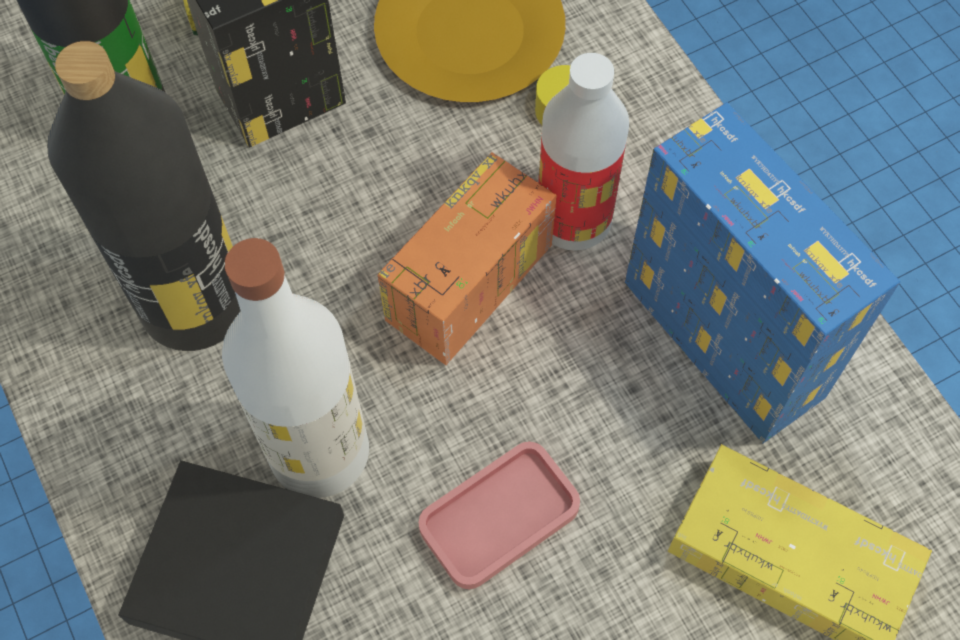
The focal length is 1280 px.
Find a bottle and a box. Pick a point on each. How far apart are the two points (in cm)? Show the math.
Bottle: pixel (292, 377), depth ~ 76.5 cm
Box: pixel (467, 257), depth ~ 94.1 cm
Difference across the image ~ 13.1 cm
Depth difference = 94.1 - 76.5 = 17.6 cm
Straight-line distance = sqrt(difference across the image**2 + depth difference**2) = sqrt(13.1**2 + 17.6**2) = 21.9 cm
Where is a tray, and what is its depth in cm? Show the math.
Pixel: (499, 515)
Edges: (437, 557), (560, 470)
Apparent size = sqrt((560 - 437)**2 + (557 - 470)**2) = 151 px
Physical size ~ 11.1 cm
Depth = focal length * physical size / apparent size = 1280 * 11.1 / 151 = 94.1 cm
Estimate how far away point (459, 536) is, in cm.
93.0
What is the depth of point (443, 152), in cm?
107.6
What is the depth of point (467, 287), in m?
0.930
